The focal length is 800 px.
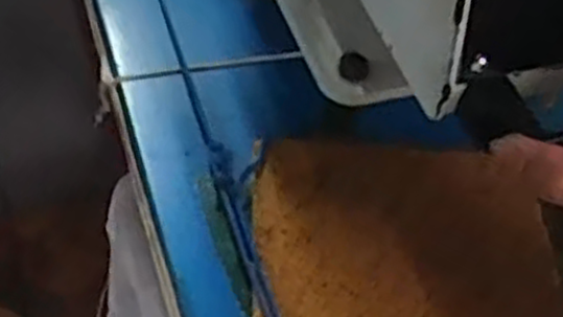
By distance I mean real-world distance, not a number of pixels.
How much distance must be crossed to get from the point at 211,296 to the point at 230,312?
0.049ft

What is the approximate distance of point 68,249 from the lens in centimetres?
143.3

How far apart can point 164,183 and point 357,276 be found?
0.130m

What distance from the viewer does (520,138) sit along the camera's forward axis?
34.9 cm

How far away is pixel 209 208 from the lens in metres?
0.474

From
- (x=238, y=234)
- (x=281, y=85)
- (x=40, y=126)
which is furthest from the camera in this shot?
(x=40, y=126)

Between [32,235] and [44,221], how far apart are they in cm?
3.5

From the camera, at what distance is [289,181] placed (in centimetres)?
48.7

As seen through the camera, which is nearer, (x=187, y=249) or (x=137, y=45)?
(x=187, y=249)

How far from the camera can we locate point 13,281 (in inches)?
55.83

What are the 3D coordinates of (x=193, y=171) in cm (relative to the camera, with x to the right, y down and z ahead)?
(-5.5, 0.8, 49.1)

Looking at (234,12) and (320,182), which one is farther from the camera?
(234,12)

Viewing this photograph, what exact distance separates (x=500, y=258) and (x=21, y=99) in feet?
3.411

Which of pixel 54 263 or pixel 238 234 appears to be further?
pixel 54 263

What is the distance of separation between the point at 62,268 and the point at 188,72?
3.263ft

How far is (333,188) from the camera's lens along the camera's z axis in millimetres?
486

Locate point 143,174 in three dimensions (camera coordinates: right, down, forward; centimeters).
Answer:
(-8.8, 1.0, 50.2)

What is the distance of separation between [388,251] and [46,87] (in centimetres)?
97.6

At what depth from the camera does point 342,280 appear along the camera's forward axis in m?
0.450

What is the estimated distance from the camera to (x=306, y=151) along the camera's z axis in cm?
49.8

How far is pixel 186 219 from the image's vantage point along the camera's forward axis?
0.474 meters

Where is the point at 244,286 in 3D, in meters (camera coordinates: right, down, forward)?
(-0.021, 0.071, 0.446)

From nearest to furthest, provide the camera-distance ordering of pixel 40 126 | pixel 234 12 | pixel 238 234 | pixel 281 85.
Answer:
1. pixel 238 234
2. pixel 281 85
3. pixel 234 12
4. pixel 40 126
